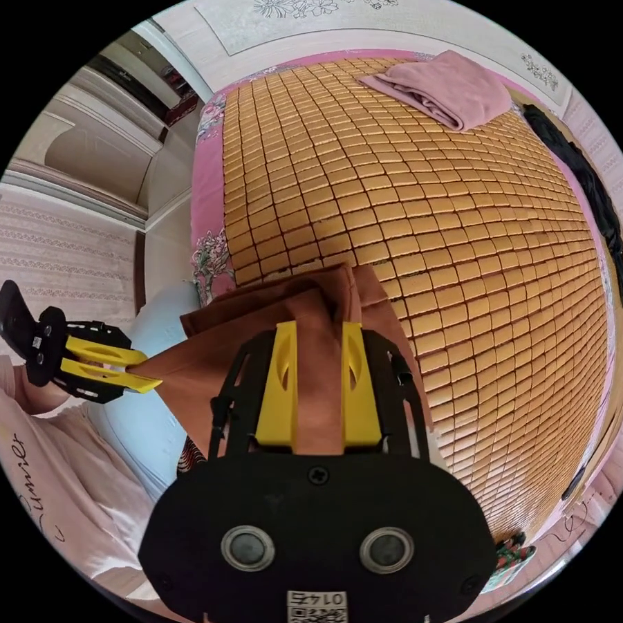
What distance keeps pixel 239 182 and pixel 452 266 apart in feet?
1.110

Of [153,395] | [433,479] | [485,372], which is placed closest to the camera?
[433,479]

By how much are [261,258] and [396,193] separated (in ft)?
0.652

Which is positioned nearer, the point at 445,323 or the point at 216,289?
the point at 445,323

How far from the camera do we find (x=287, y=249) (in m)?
0.240

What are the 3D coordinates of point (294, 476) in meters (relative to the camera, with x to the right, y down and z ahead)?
(-0.005, 0.045, 0.041)

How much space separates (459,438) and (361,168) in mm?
407

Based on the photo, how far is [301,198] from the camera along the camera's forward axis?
23.9 cm

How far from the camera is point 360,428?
5.9 centimetres

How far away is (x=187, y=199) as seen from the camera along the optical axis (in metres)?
0.973

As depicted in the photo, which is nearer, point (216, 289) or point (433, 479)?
point (433, 479)

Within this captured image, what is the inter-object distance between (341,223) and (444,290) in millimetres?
149

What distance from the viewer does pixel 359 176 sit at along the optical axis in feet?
0.737

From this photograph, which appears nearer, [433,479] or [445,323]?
[433,479]

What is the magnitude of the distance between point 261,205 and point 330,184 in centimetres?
10.2

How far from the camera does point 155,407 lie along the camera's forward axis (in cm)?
25.0

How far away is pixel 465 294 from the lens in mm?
194

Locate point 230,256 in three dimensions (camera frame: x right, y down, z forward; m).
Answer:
(-0.116, -0.079, 0.260)

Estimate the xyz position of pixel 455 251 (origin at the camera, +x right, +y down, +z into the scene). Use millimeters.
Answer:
(181, -79, 198)

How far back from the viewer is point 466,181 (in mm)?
195

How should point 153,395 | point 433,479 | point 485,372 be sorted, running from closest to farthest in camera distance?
point 433,479 < point 485,372 < point 153,395

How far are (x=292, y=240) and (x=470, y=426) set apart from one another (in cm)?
35.5
